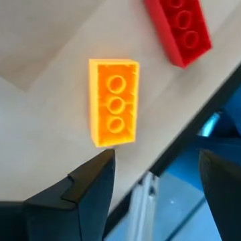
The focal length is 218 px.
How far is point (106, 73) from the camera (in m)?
0.16
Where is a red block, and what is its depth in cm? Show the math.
Pixel: (179, 30)
Edges: (158, 36), (204, 19)
Size in pixels = √((204 − 158)² + (36 − 19)²) = 49 px
Real size ≈ 3.8 cm
Distance from the camera = focal length × real size ÷ size in pixels = 218 × 3.8 ÷ 49 = 16.9 cm
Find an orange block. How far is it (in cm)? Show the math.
Pixel: (114, 111)
Edges: (114, 59), (114, 145)
Size in pixels = 145 − 59 = 86 px
Real size ≈ 6.7 cm
Distance from the camera = focal length × real size ÷ size in pixels = 218 × 6.7 ÷ 86 = 17.0 cm
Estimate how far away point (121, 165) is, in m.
0.22
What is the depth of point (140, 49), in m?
0.18
